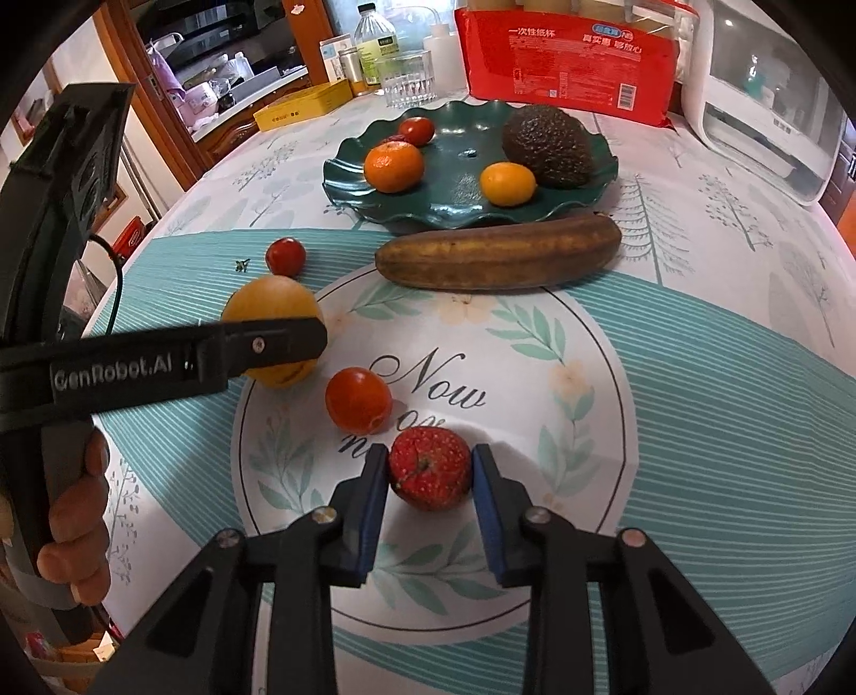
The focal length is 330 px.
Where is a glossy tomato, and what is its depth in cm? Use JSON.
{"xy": [359, 400], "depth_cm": 12.9}
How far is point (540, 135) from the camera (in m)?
0.167
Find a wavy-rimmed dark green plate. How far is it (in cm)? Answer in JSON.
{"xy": [466, 182], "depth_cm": 21.6}
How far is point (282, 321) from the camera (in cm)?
11.7
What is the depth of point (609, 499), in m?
0.113
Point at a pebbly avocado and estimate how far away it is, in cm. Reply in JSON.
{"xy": [549, 146], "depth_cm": 16.8}
